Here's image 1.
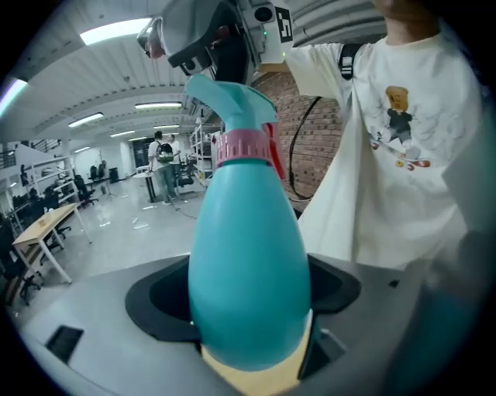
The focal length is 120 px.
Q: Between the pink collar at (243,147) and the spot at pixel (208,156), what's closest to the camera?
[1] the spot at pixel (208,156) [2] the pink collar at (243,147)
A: [2]
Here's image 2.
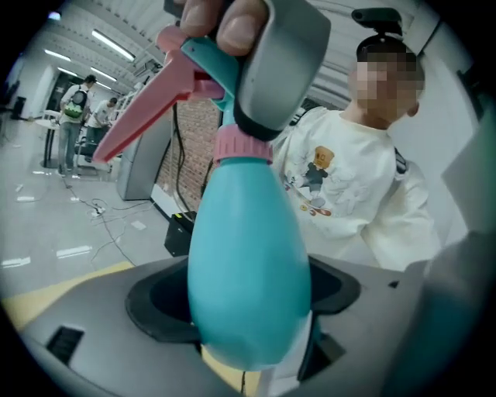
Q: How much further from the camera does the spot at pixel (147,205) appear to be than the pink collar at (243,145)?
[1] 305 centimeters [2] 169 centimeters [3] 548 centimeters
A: [2]
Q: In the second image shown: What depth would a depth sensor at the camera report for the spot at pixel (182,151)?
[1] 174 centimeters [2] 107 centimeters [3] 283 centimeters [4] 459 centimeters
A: [1]
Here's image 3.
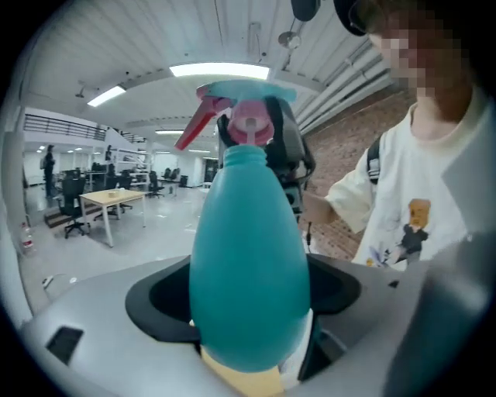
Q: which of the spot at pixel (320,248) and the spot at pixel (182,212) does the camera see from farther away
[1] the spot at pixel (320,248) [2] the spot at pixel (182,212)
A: [2]
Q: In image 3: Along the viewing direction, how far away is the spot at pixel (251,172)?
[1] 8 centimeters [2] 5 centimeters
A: [1]
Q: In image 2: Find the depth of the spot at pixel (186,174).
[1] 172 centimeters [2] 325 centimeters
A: [1]
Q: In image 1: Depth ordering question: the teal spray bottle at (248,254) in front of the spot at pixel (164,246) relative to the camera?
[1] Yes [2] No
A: [1]
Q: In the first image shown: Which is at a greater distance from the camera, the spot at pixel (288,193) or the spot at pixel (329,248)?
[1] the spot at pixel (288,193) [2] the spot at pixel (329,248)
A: [1]
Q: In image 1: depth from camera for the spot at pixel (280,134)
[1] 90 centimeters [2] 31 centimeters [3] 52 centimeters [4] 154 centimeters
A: [4]
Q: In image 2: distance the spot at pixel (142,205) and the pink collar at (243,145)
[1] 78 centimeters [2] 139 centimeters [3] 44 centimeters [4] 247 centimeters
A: [4]
